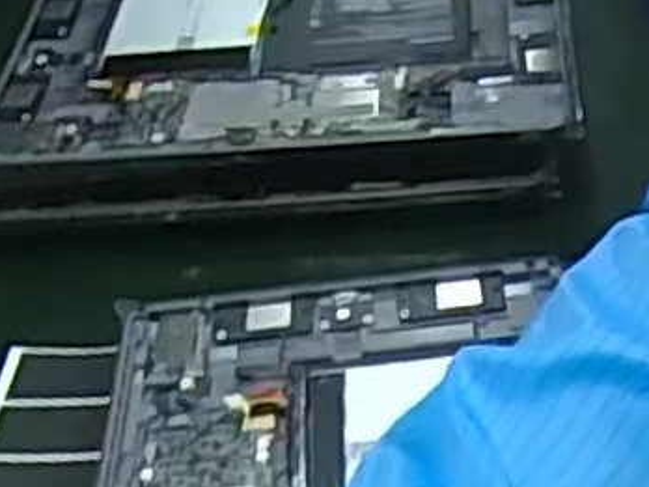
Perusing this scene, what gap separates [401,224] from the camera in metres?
0.545

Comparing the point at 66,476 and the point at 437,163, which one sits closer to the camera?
the point at 66,476

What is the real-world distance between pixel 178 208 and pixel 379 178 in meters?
0.089

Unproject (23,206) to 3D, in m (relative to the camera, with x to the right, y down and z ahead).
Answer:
(-0.128, -0.016, 0.557)

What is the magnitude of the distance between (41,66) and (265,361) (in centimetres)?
22.2

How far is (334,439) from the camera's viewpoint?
42.8 centimetres

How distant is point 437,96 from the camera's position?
53.9 centimetres

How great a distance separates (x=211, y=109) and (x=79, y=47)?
0.324 ft

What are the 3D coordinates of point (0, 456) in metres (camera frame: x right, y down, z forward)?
(-0.120, 0.079, 0.483)

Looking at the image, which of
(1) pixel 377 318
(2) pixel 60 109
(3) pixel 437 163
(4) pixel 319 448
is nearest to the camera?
(4) pixel 319 448

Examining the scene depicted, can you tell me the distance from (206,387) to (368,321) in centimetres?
6.4

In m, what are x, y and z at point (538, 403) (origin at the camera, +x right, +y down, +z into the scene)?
(0.052, 0.039, 0.303)

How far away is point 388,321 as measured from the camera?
469 mm

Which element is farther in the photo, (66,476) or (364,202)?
(364,202)

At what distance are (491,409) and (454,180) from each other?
8.95 inches

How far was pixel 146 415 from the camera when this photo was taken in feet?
1.489

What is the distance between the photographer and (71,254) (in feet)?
1.863

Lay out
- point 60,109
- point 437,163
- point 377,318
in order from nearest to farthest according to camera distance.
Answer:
point 377,318, point 437,163, point 60,109

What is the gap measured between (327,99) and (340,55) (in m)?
0.032

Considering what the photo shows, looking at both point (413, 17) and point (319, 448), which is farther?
point (413, 17)

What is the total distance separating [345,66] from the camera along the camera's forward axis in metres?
0.566

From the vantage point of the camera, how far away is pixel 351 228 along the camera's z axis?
1.796 feet

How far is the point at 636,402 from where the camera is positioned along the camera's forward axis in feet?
0.988
